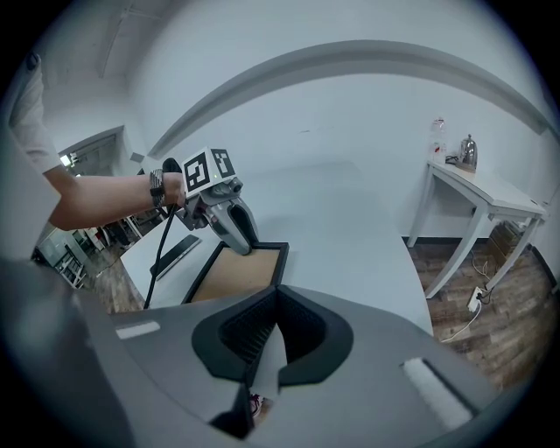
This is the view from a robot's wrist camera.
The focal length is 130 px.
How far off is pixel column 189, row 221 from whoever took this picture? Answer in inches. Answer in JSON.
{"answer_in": 9.0}
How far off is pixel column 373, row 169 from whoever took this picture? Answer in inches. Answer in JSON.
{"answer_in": 24.6}
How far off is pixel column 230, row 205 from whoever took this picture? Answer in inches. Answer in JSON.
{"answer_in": 9.3}
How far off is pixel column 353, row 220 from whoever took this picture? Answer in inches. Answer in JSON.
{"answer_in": 11.7}
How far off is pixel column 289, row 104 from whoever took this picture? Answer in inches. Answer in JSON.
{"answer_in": 21.8}
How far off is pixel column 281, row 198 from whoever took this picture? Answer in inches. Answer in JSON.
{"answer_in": 18.3}
